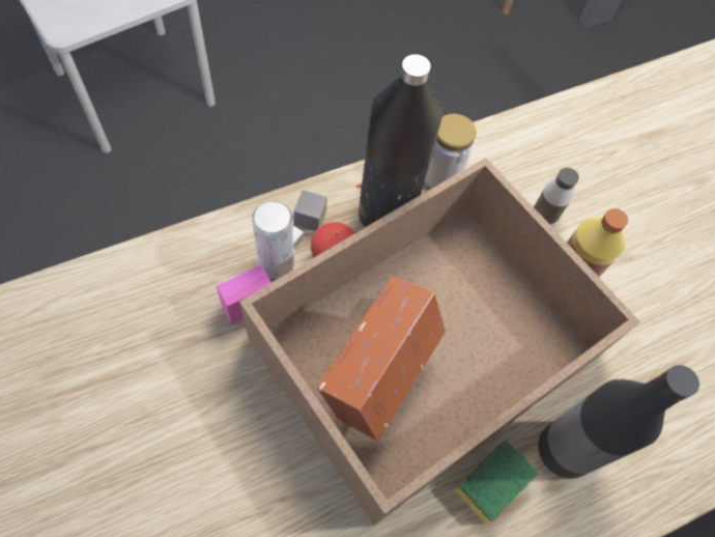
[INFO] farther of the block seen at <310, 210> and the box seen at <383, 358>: the block
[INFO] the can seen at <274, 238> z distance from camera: 85 cm
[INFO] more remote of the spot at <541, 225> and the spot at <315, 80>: the spot at <315, 80>
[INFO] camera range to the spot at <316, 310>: 93 cm
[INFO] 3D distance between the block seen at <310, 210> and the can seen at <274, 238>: 13 cm
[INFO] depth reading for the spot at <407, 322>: 78 cm
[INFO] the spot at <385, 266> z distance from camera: 97 cm
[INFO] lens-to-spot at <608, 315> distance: 86 cm
